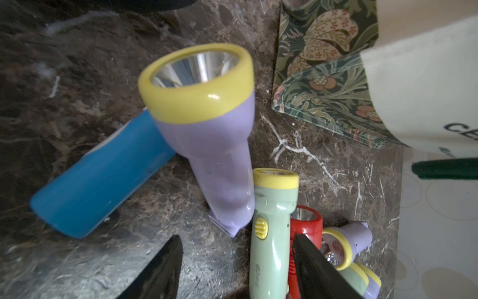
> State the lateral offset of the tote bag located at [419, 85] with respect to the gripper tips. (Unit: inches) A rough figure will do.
Right: 5in.
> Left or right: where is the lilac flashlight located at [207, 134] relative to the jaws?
Left.
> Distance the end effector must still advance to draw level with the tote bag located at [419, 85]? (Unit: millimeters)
64mm.
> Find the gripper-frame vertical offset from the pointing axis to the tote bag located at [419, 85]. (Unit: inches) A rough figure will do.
Up: 3in.
